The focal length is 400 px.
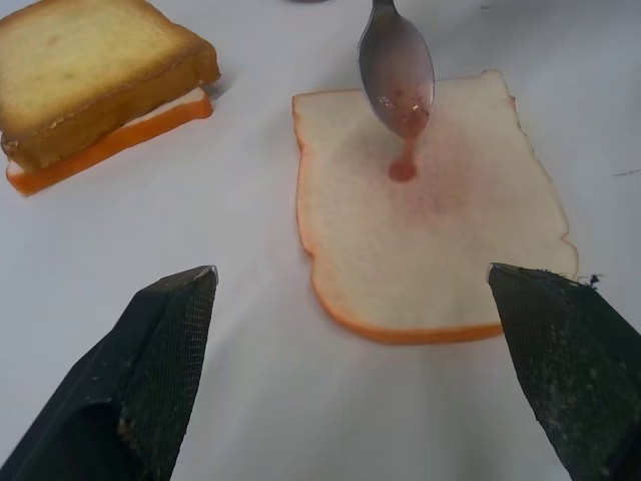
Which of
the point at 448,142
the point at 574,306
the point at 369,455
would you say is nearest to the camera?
the point at 574,306

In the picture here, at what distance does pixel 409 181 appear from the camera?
0.568 feet

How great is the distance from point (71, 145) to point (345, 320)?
0.535 feet

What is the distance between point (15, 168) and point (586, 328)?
0.765 feet

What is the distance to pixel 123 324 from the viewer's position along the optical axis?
0.221 feet

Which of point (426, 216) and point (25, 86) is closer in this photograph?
point (426, 216)

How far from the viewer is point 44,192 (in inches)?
8.08

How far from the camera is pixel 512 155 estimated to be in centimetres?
17.2

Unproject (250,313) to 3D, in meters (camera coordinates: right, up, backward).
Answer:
(-0.026, -0.027, -0.154)

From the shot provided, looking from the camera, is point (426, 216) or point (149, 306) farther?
point (426, 216)

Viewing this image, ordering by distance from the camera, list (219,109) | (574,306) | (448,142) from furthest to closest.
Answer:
(219,109) > (448,142) > (574,306)

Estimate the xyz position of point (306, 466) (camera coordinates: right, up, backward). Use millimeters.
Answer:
(-4, -69, -122)

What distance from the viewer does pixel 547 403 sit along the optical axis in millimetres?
77

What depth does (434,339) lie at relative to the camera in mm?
137

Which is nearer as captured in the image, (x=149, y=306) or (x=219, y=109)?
(x=149, y=306)

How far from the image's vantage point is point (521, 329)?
87 mm

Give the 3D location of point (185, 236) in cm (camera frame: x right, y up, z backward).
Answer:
(-6.0, 0.3, -17.8)

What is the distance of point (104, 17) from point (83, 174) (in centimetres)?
10.8

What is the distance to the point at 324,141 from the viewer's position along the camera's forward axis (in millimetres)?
190

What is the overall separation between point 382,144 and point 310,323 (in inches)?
3.60

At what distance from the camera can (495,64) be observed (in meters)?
0.224

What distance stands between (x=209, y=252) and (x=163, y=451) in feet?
0.360

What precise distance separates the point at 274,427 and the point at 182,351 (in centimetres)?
6.5
